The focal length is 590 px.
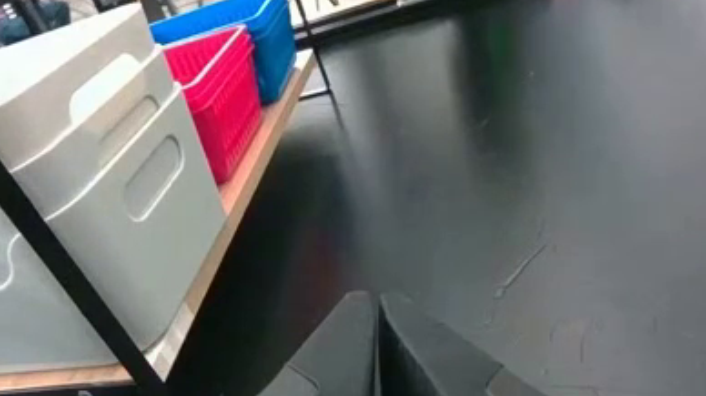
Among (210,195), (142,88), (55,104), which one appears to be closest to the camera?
(55,104)

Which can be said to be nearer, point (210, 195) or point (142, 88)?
point (142, 88)

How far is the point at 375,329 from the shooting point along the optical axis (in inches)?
3.52

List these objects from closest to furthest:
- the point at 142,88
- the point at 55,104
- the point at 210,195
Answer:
1. the point at 55,104
2. the point at 142,88
3. the point at 210,195

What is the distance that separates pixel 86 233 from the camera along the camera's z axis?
235 mm

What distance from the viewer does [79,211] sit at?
0.230 m

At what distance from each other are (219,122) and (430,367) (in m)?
0.335

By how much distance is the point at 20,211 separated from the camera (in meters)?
0.210

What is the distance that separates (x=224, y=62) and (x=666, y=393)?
326 mm

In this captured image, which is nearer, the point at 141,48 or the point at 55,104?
the point at 55,104

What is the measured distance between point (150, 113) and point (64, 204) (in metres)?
0.081

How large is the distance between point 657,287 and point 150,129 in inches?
9.62

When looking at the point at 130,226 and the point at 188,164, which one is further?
the point at 188,164

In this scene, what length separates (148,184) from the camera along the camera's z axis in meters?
0.286

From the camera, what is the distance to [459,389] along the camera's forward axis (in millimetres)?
68

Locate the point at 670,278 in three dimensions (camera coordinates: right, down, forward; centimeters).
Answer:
(13.9, 3.6, 26.4)

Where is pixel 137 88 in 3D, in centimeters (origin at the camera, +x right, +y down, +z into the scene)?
(-10.4, -5.3, 28.0)

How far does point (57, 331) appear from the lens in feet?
0.843

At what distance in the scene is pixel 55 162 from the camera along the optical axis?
221 millimetres

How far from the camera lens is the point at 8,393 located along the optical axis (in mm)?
284

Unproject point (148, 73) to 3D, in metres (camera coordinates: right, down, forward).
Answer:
(-0.103, -0.062, 0.291)

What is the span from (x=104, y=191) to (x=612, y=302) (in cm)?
22.7
